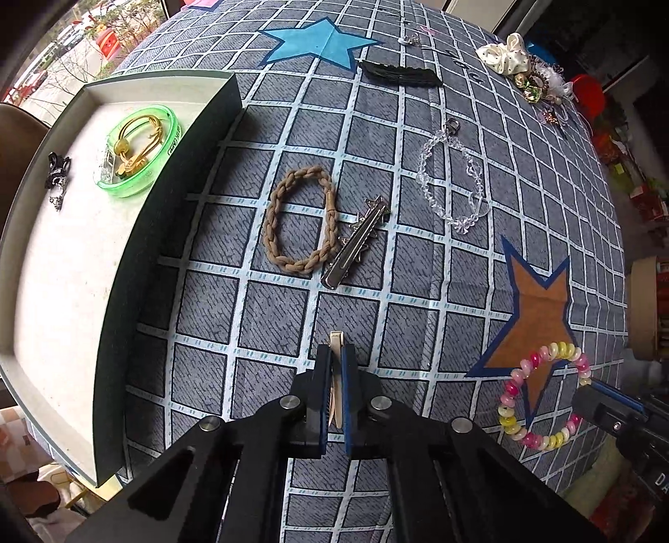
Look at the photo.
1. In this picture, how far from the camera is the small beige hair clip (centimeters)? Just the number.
12.8
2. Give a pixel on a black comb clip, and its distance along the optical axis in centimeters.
column 399, row 75, 17.1 cm
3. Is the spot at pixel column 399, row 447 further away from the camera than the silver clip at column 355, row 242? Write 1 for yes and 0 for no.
0
